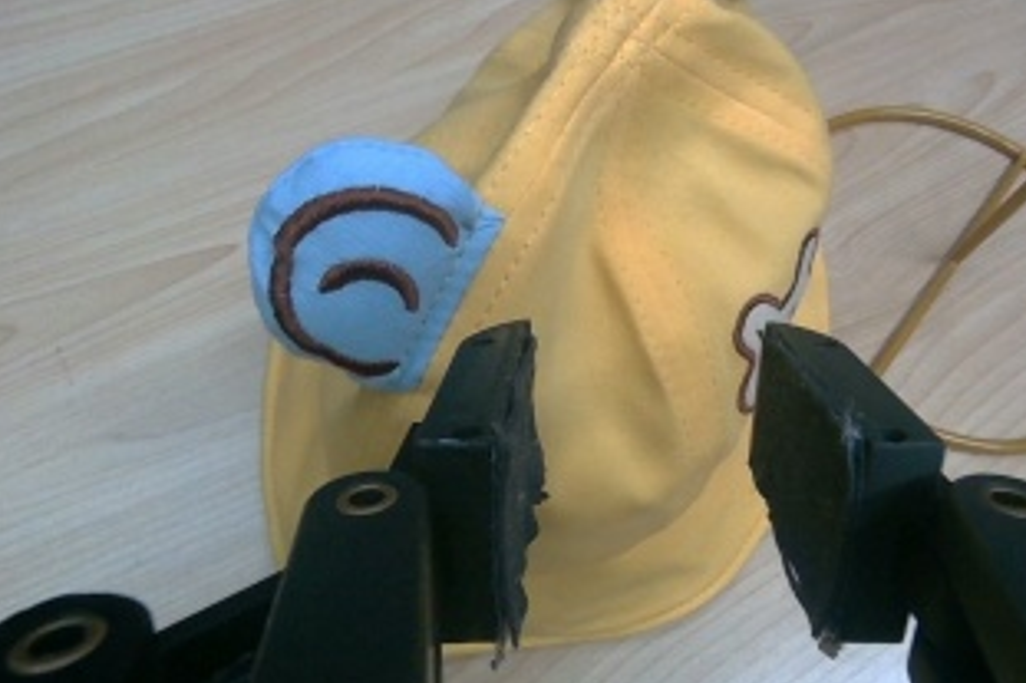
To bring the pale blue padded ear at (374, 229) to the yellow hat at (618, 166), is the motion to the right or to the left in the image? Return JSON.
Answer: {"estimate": "right"}
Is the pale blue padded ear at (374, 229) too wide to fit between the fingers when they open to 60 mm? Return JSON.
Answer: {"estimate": false}
